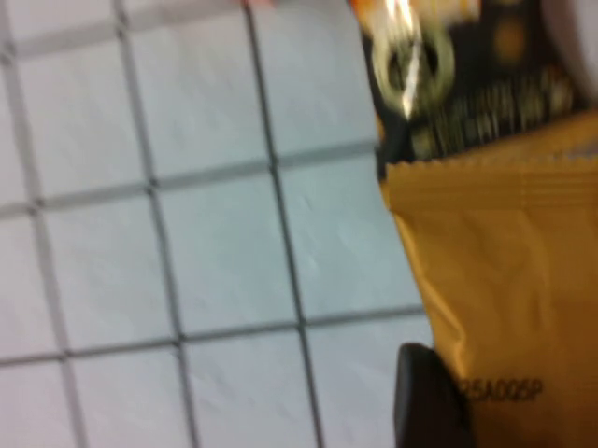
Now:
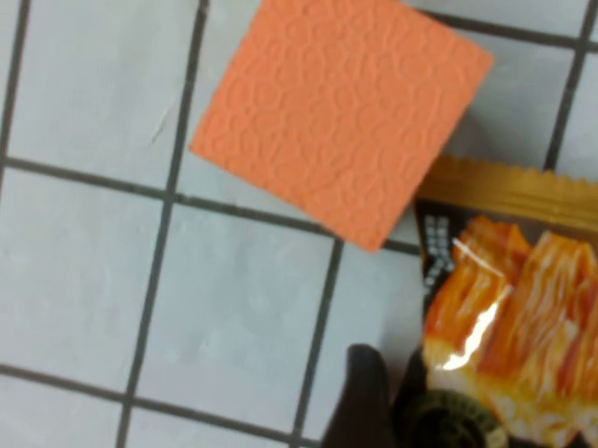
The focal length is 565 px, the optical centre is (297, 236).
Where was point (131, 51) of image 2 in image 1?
out of view
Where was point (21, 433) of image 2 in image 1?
[101, 257]
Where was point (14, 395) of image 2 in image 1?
[88, 231]
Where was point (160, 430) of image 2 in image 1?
[195, 216]
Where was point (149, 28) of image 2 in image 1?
out of view
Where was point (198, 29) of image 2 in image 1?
out of view
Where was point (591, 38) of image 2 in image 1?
out of view
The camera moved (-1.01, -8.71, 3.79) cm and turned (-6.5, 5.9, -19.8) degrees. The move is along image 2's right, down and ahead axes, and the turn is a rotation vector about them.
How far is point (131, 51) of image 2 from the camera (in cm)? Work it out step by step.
Same point in image 1: out of view, so can't triangulate
Depth ≈ 13.0 cm
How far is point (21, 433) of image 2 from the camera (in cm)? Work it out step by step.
Same point in image 1: (101, 257)
Lens distortion: small
Without the rotation = (101, 257) rotated by (6.5, -5.9, 19.8) degrees = (48, 112)
Disparity in y = 112 − 433 = -321 px
Pixels from centre = 112 − 236 = -124 px
Depth = (focal length × move down − pixels from centre × move ahead) ÷ disparity = (565 × (-8.71) − (-124) × 3.79) ÷ (-321) = (-4921.15 − (-469.96)) ÷ (-321) = -4451.19 ÷ (-321) = 13.9 cm
